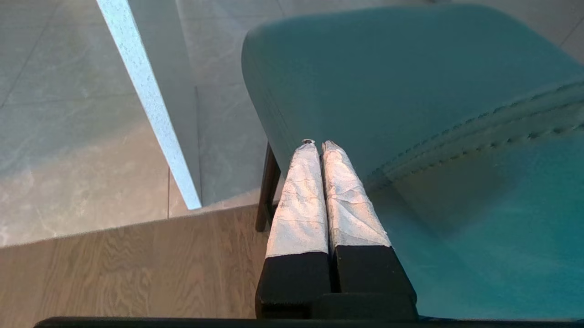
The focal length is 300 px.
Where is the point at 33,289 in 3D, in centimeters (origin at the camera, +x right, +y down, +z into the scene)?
(-66.2, 31.0, 73.7)

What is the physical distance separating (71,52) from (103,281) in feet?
3.841

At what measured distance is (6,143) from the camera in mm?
1003

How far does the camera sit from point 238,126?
113.9 cm

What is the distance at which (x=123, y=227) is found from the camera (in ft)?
2.794

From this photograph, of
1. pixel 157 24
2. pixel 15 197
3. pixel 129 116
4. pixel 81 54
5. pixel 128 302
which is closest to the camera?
pixel 157 24

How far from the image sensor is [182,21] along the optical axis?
158.3 cm

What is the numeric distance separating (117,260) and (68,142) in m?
0.518

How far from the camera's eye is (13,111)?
110.0 centimetres

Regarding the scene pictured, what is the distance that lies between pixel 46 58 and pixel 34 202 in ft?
2.694

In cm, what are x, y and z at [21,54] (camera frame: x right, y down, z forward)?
(-123.9, -51.0, 131.9)

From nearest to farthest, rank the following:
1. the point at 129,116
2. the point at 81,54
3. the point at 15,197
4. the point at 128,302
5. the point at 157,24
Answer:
the point at 157,24 < the point at 128,302 < the point at 15,197 < the point at 129,116 < the point at 81,54

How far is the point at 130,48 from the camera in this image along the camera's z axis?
0.486 m

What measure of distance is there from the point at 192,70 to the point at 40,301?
39.21 inches

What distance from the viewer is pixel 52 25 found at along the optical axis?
149.4 centimetres

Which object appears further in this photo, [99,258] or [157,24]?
[99,258]

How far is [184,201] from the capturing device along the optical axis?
0.920 metres

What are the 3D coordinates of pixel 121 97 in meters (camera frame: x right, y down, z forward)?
(-0.713, -0.286, 1.199)

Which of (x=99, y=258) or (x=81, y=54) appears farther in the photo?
(x=81, y=54)

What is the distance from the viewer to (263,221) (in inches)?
33.48

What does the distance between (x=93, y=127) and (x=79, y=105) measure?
0.153 meters

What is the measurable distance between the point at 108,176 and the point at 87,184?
6.5 centimetres

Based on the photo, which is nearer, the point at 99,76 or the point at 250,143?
the point at 250,143
